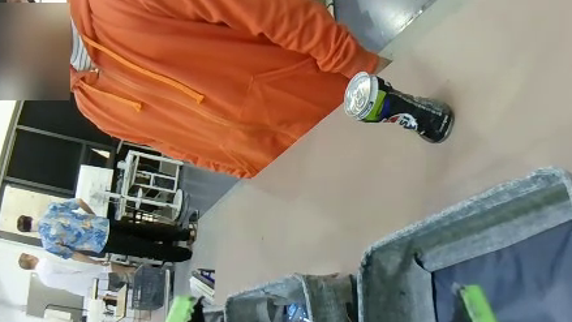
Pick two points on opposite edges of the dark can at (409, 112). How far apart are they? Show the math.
Real span ≈ 13.8 cm
Edges: (347, 91), (451, 126)
Span in the image = √((451 − 347)² + (126 − 91)²) = 110 px
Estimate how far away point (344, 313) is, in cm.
60.1
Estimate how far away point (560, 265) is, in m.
0.390
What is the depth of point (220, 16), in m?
0.852
